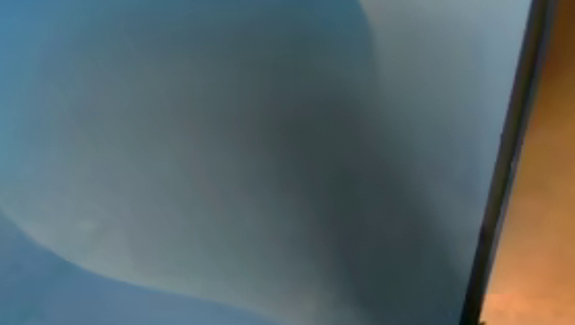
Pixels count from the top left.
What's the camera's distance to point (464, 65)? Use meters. The estimated depth of point (464, 65) from the camera is 0.069 meters.
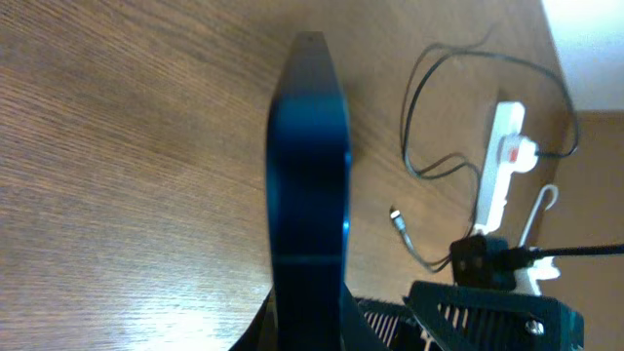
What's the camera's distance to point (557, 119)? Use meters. The estimated depth of point (557, 119) from the camera is 0.756 meters.
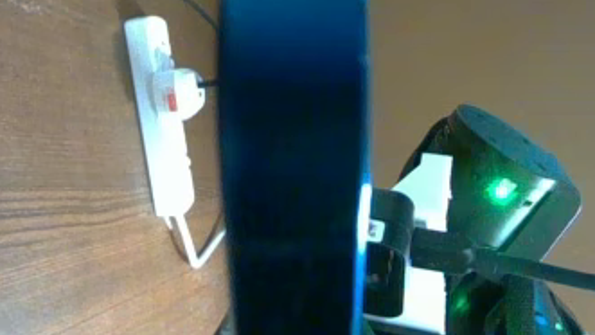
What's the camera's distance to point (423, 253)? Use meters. The estimated depth of point (423, 253) from the camera is 0.200 meters.
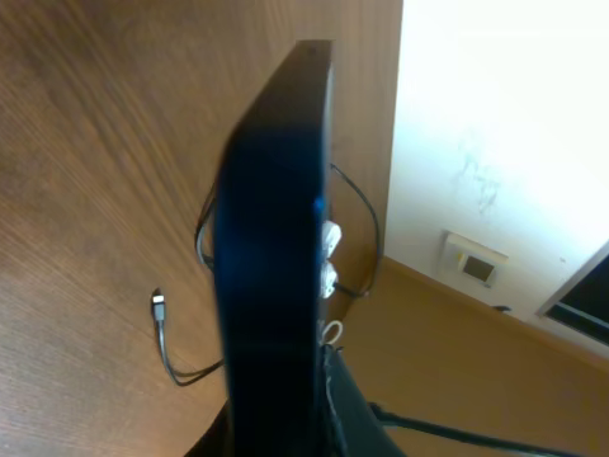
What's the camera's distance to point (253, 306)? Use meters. The estimated depth of point (253, 306) from the camera is 0.056 meters.
